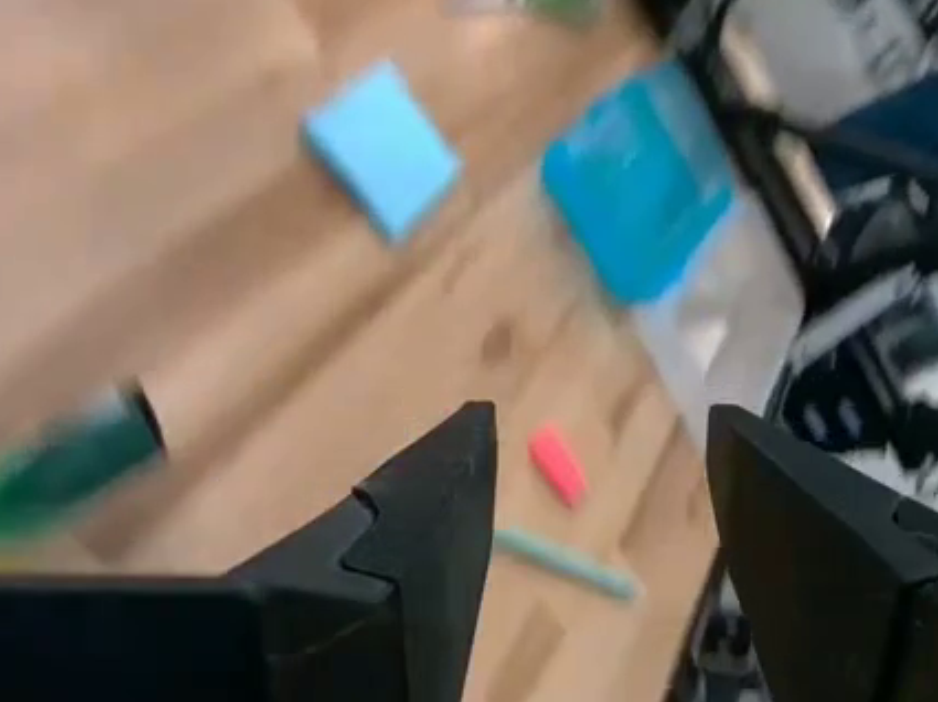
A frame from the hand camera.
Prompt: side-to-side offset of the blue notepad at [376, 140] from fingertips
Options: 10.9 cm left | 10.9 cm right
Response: 10.9 cm left

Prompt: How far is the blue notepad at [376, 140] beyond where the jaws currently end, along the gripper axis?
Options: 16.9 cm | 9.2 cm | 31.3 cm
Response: 31.3 cm

